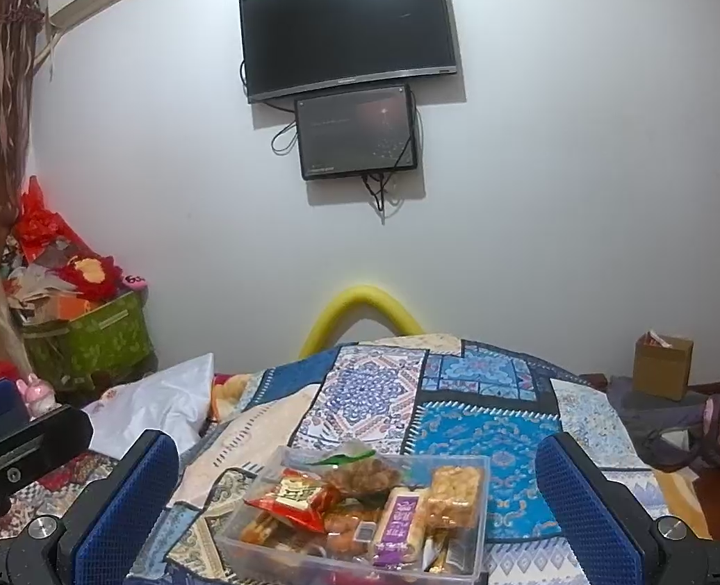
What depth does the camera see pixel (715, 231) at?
approx. 1.19 m

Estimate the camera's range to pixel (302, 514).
approx. 0.36 m

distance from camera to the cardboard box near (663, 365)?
approx. 1.09 m

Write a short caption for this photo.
A clear plastic container of packaged snacks sits on a patchwork-patterned cover in front of a pale wall.

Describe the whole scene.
Blue and black gripper jaws frame a clear container of wrapped snacks resting on a patterned cover. Behind it, a yellow curved object stands against a pale wall with two dark screens mounted on it. A green container piled with colorful items is on the left, and a small brown box is on the right.

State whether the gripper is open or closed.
Wide open.

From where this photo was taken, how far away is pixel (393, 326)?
approx. 1.55 m

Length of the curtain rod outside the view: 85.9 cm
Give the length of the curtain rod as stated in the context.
The curtain rod is 85.9 cm long.

